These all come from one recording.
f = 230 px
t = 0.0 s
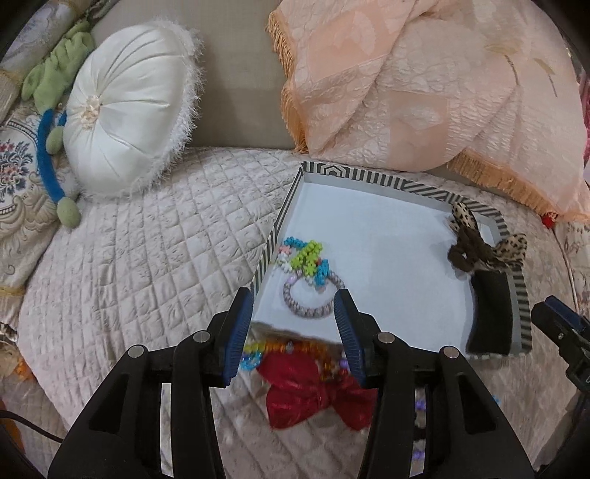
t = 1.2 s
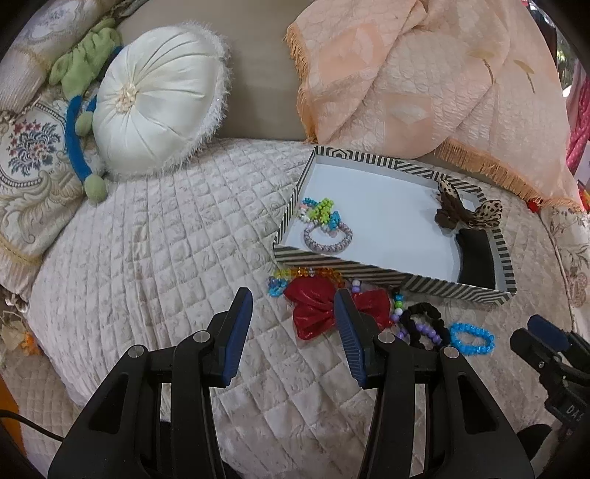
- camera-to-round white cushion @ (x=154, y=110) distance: 32.2 cm.
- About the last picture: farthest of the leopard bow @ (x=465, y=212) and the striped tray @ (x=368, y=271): The leopard bow.
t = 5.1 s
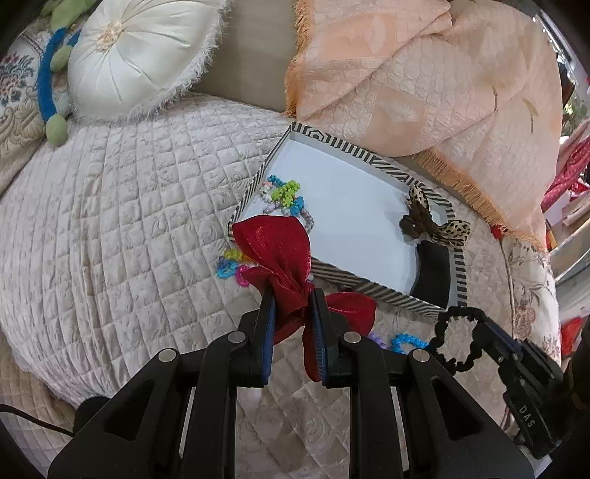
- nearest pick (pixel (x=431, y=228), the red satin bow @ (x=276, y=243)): The red satin bow @ (x=276, y=243).
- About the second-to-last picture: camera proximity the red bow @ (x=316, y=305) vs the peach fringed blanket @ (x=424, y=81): The red bow.
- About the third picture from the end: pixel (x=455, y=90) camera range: 21.7 cm.
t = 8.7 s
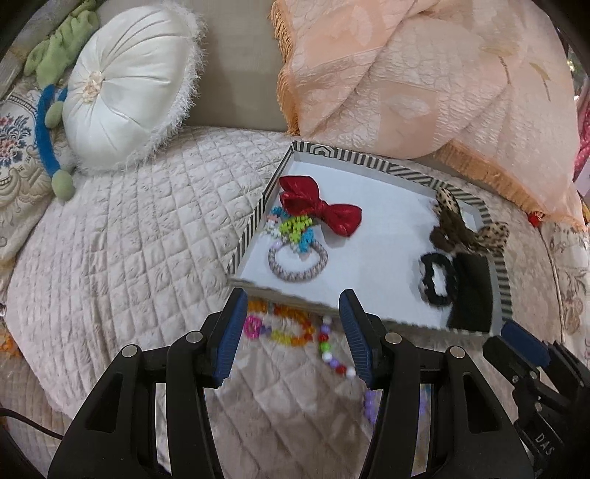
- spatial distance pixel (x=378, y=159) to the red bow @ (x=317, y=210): 13.4 cm.
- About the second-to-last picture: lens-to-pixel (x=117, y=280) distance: 18.7 cm.
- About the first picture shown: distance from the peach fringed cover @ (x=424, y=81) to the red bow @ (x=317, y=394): 41.3 cm.
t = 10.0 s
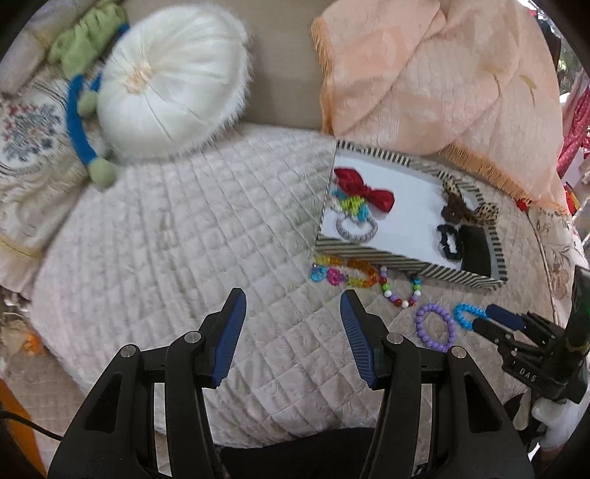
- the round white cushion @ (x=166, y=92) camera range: 30.2 cm.
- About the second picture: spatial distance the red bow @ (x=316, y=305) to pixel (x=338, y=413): 11.0 cm.
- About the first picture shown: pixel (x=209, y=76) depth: 32.9 cm.
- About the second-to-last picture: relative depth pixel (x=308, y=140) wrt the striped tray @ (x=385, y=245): 13.0 cm.
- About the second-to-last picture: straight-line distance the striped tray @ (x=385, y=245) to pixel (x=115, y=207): 39.8 cm.
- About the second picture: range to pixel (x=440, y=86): 28.1 cm.
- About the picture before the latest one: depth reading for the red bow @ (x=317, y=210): 25.3 cm.
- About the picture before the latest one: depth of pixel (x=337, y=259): 24.0 cm.
